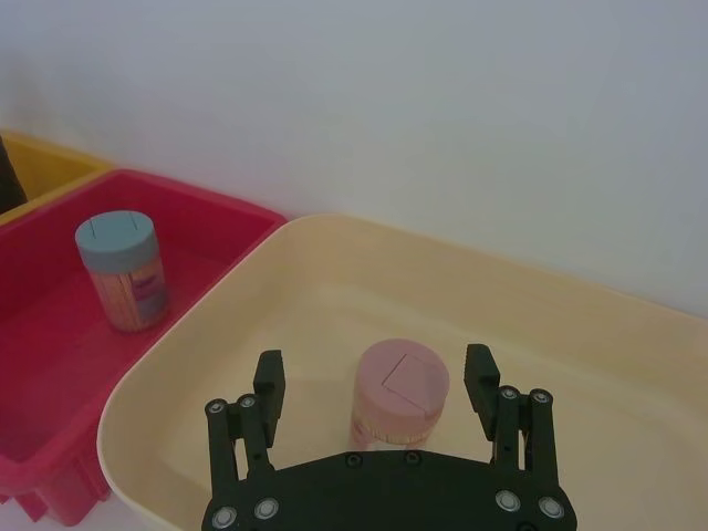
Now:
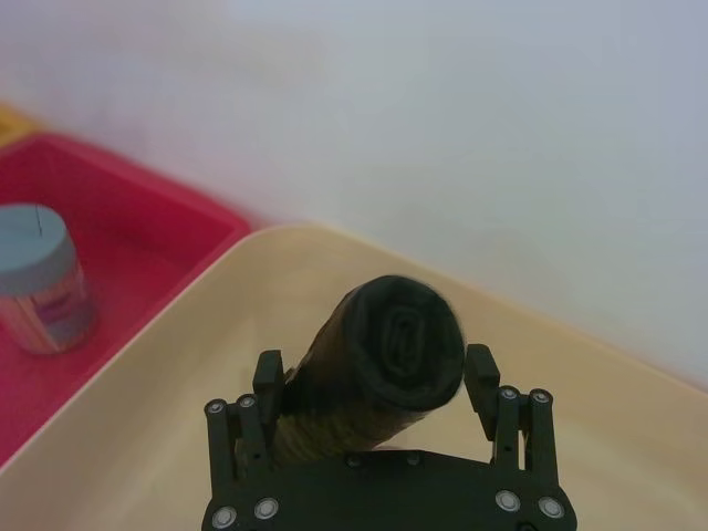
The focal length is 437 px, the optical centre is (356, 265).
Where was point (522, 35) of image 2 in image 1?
[472, 48]
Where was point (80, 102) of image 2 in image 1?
[149, 142]
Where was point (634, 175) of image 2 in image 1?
[568, 136]
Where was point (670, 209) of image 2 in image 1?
[599, 158]
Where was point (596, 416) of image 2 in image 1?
[584, 348]
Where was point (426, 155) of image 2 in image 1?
[417, 145]
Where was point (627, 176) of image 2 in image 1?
[564, 138]
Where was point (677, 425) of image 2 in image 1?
[648, 343]
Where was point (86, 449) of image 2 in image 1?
[181, 372]
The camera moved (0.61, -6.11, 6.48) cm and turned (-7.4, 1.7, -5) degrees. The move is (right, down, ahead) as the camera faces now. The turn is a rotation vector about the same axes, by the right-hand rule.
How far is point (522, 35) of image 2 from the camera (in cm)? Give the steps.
Match in image 1: (472, 48)
Lens distortion: small
With the camera's turn undone = (472, 48) rotated by (7.4, -1.7, 5) degrees = (489, -14)
Shift in y = -14 - 35 = -49 px
Pixels from centre = -14 - 265 = -279 px
Depth = (focal length * move down - pixels from centre * move ahead) / shift = (437 * (-6.11) - (-279) * 6.48) / (-49) = (-2670.07 - (-1807.92)) / (-49) = -862.15 / (-49) = 17.6 cm
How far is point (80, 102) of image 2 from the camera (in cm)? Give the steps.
Match in image 1: (149, 142)
Lens distortion: small
With the camera's turn undone = (149, 142) rotated by (7.4, -1.7, 5) degrees = (137, 56)
Shift in x = 137 - 80 = 57 px
Pixels from centre = 137 - 356 = -219 px
Depth = (focal length * move right - pixels from centre * move ahead) / shift = (437 * 0.61 - (-219) * 6.48) / 57 = (266.57 - (-1419.12)) / 57 = 1685.69 / 57 = 29.6 cm
